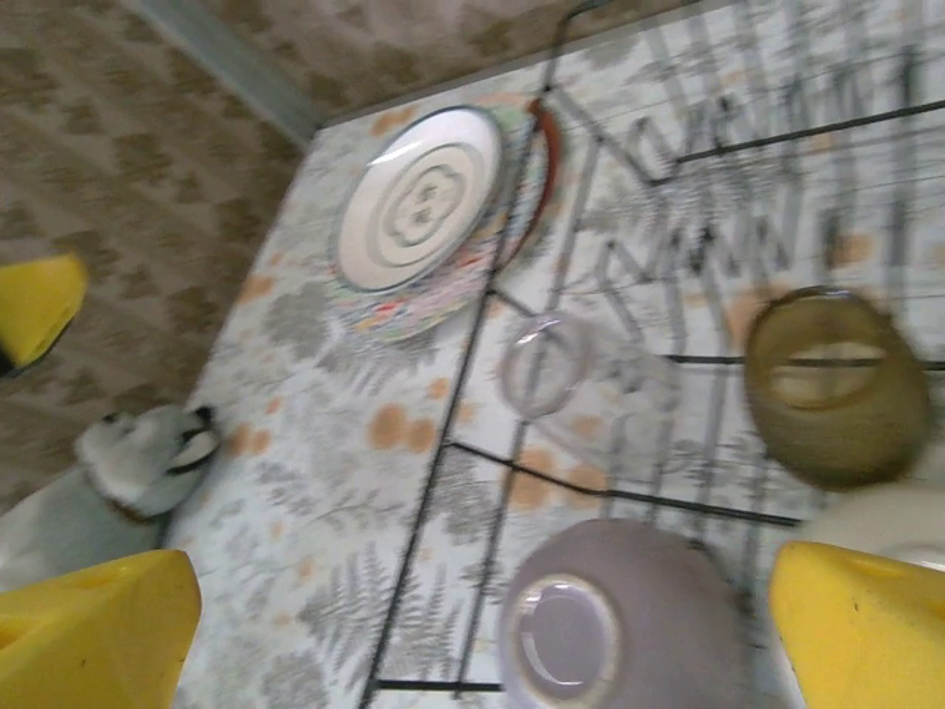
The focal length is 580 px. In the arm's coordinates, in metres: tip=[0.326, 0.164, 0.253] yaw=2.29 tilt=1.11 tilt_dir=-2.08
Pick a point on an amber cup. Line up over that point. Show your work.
Amber cup: at (834, 380)
Where the gripper would land: (781, 660)
Gap right in the image ≈ 0.059 m
Gap up in the image ≈ 0.076 m
Image right, in the arm's axes = (cos(yaw), sin(yaw)) = (cos(2.29), sin(2.29)) = (-0.659, 0.752)
Image up, in the arm's axes = (-sin(yaw), cos(yaw)) = (-0.752, -0.659)
Move = gap right * image right + gap up * image up = 0.059 * (-0.659, 0.752) + 0.076 * (-0.752, -0.659) = (-0.096, -0.006) m
New position = tip + move = (0.326, 0.164) + (-0.096, -0.006) = (0.230, 0.158) m
Distance to move = sqrt((-0.096)^2 + (-0.006)^2) = 0.096 m
Already lined up (within 0.02 m)? 0.096 >= 0.02, so no
